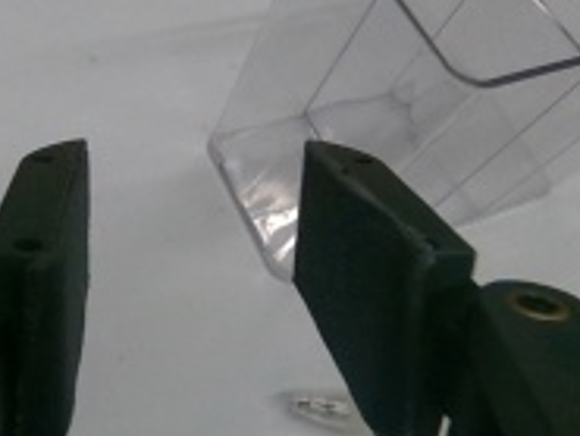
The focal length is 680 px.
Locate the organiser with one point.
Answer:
[487,36]

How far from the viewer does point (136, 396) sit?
18.8cm

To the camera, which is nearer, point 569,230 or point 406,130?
point 406,130

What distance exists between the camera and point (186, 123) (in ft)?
0.788

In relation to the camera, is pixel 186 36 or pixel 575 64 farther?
pixel 186 36

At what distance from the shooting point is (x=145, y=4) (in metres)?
0.260

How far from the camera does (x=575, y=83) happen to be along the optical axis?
0.548ft

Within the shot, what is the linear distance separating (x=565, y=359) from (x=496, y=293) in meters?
0.011

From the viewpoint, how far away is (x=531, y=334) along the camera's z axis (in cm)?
7.4

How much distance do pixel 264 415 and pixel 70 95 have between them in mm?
124

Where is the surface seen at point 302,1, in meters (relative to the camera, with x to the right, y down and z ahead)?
(0.003, -0.055, 0.176)

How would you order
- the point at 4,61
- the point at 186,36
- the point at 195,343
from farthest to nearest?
the point at 186,36 > the point at 4,61 > the point at 195,343

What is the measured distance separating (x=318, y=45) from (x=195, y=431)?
10.9cm

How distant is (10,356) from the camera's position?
0.075m

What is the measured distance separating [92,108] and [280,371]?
0.108 m

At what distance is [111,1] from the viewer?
25.5 centimetres

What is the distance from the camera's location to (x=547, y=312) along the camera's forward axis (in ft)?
0.260

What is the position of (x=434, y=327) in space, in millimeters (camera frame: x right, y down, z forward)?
(16, 13, 85)
